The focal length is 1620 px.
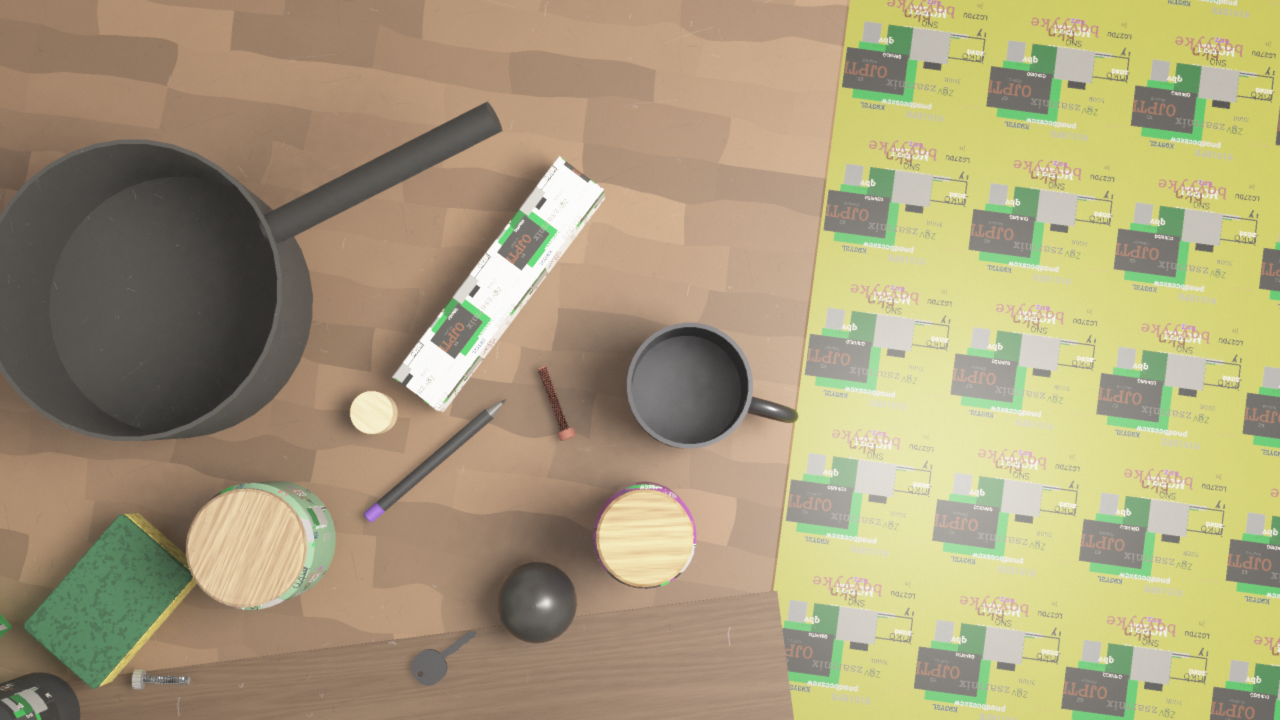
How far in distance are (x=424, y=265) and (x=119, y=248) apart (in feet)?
0.728

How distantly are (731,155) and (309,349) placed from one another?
0.339 metres

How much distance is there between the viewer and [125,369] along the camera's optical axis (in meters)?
1.171

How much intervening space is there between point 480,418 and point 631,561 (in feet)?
0.624

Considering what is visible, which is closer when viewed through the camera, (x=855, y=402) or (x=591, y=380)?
(x=591, y=380)

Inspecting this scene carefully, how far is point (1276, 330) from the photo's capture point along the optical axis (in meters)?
2.116

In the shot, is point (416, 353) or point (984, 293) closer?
point (416, 353)

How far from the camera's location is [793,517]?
2103 millimetres

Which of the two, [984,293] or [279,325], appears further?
[984,293]

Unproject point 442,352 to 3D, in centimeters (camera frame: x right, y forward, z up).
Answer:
(-13.8, 113.2, 0.5)

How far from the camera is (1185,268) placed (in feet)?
6.956

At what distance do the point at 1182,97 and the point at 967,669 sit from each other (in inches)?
31.63

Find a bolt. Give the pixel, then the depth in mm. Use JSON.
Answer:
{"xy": [556, 406], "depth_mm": 1165}

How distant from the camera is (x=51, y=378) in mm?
1132

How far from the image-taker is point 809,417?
211.0 centimetres

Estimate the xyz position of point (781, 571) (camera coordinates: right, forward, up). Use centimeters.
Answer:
(18.4, 209.9, -27.5)

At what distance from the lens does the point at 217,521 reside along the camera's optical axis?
1.068 meters

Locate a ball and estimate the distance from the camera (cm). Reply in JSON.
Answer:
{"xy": [536, 602], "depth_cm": 110.8}

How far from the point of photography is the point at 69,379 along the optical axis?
3.826ft
